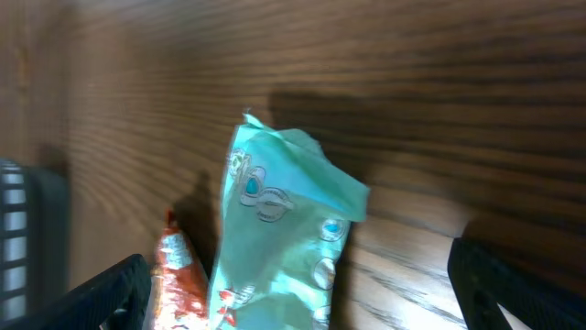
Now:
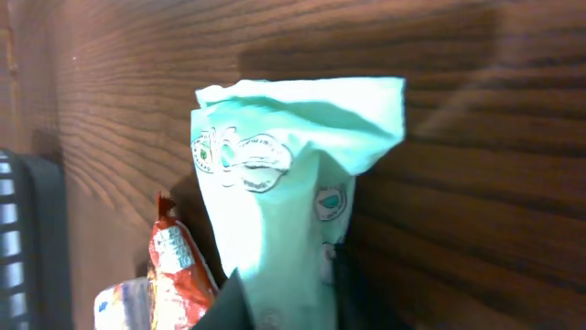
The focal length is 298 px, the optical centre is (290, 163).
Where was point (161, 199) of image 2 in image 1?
[169, 212]
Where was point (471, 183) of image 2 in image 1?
[378, 208]
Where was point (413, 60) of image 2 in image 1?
[348, 126]
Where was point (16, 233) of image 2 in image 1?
[23, 238]
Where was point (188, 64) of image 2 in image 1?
[194, 106]
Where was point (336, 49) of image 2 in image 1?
[302, 112]
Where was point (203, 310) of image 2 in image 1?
[197, 300]
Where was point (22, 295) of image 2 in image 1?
[22, 299]
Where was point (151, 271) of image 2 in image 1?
[159, 268]
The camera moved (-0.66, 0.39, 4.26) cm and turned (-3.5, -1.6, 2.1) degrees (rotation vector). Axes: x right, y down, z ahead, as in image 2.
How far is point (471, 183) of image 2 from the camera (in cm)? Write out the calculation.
Same point in image 1: (378, 208)
Lens distortion: small
Corrected for the turn = (378, 208) rotated by (3.5, 1.6, -2.1) degrees = (388, 186)
Shift in x = 388 - 471 = -83 px
Pixels from centre = 388 - 290 = 98 px
Depth = (focal length · move right - pixels from centre · move ahead) / shift = (298 · (-0.66) - 98 · 4.26) / (-83) = (-196.68 - 417.48) / (-83) = -614.16 / (-83) = 7.4 cm
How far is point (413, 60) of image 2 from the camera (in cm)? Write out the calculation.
Same point in image 1: (348, 126)
Lens distortion: small
Corrected for the turn = (348, 126) rotated by (3.5, 1.6, -2.1) degrees = (356, 105)
Shift in x = 356 - 413 = -57 px
Pixels from centre = 356 - 290 = 66 px
Depth = (focal length · move right - pixels from centre · move ahead) / shift = (298 · (-0.66) - 66 · 4.26) / (-57) = (-196.68 - 281.16) / (-57) = -477.84 / (-57) = 8.4 cm
